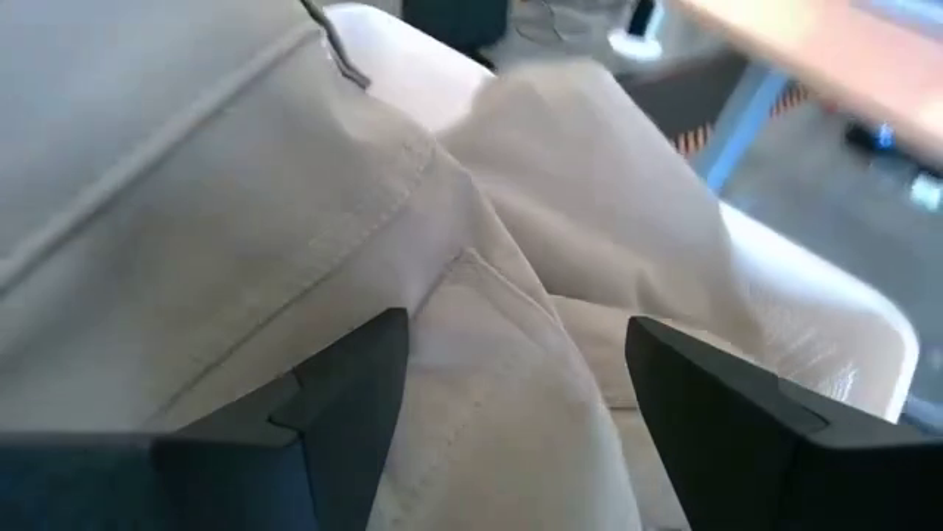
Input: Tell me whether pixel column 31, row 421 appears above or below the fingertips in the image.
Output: below
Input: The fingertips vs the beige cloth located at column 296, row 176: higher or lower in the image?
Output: lower
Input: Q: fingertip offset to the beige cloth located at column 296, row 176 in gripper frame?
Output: 2.1 inches to the left, 1.4 inches up, 0.8 inches forward
